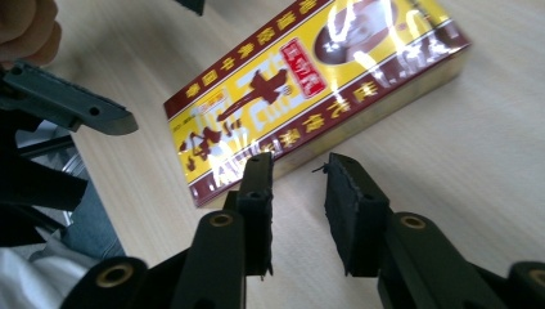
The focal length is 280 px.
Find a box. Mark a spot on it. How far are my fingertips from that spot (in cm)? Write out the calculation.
Where the fingertips would meet: at (294, 170), depth ≈ 11.2 cm
Box: at (345, 58), depth ≈ 10.6 cm
Forward = object depth - fingertip depth = 10.6 - 11.2 = -0.6 cm
Right of the fingertips ≈ 1.9 cm
Down from the fingertips ≈ -4.3 cm
Total distance = √(forward² + right² + down²) = √((-0.6)² + 1.9² + (-4.3)²) = 4.7 cm
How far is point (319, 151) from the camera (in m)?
0.122
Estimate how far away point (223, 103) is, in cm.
12.6
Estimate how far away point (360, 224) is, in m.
0.068
